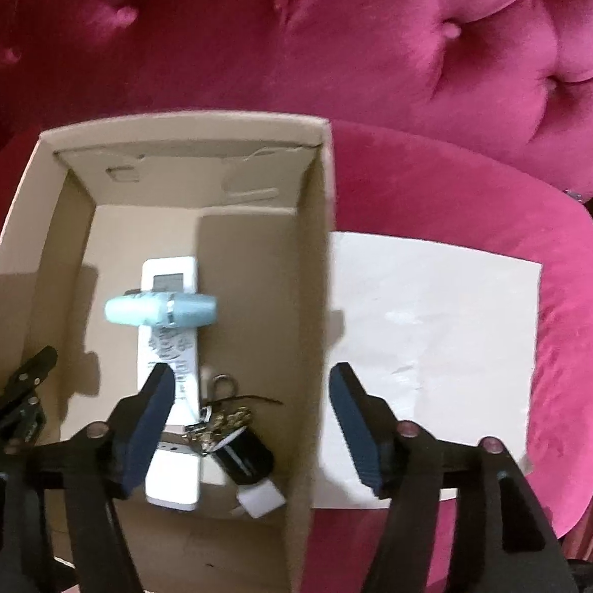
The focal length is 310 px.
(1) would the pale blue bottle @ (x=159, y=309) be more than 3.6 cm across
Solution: Nope.
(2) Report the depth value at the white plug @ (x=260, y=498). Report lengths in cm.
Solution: Estimated at 19.0 cm.
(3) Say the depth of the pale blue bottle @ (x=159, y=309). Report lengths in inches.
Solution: 8.2 in.
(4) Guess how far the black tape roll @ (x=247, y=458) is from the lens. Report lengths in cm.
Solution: About 19.5 cm from the camera.
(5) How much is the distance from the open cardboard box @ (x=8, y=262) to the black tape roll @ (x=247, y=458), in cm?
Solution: Roughly 21.6 cm.
